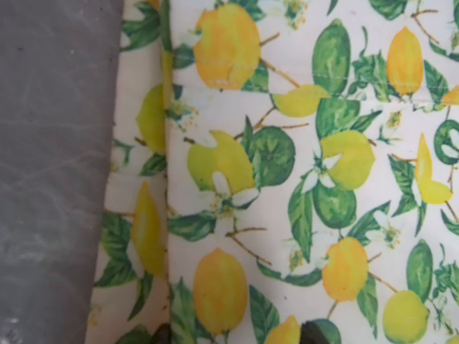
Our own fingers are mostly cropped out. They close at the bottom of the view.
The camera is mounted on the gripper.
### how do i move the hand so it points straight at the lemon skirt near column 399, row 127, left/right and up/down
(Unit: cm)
6.3 cm right, 4.7 cm up

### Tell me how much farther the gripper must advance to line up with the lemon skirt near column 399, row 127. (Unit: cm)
around 5.2 cm

